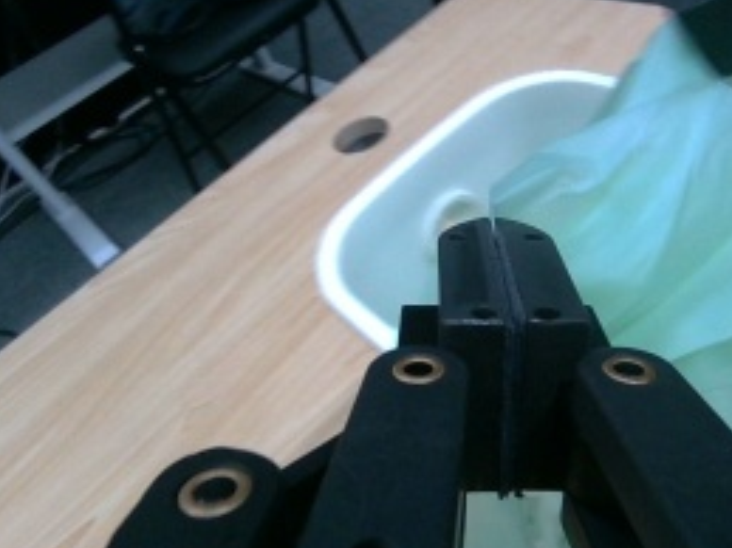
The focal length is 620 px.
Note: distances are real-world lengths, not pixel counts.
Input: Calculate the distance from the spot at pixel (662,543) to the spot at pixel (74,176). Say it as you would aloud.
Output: Two hundred sixteen centimetres.
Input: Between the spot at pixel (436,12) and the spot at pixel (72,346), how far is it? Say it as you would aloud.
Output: Forty-six centimetres.
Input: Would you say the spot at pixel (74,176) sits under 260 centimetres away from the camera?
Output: Yes.
